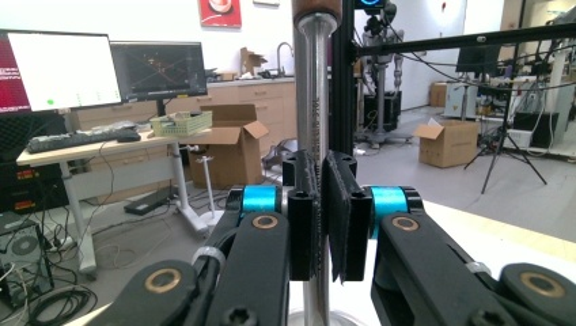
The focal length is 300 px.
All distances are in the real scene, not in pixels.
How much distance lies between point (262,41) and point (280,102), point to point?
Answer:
Around 0.88 metres, point to point.
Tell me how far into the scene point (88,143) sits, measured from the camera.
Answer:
Maybe 1.36 metres.
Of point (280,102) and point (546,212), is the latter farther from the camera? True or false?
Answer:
False
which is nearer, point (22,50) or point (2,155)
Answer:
Pretty sure it's point (22,50).
